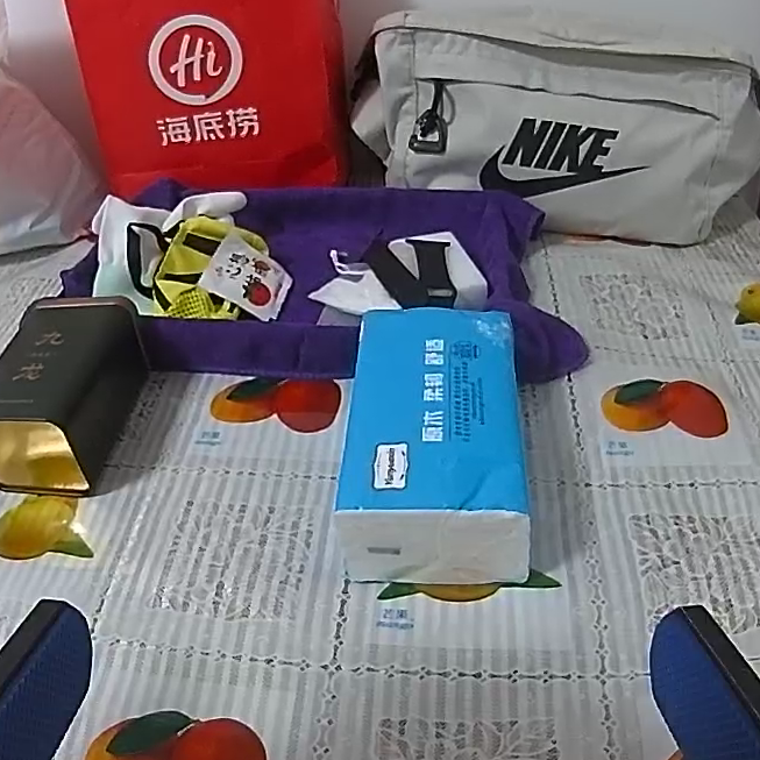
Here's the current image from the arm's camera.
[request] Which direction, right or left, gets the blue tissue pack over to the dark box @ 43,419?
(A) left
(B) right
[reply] A
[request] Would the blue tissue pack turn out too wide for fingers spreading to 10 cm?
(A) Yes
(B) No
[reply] B
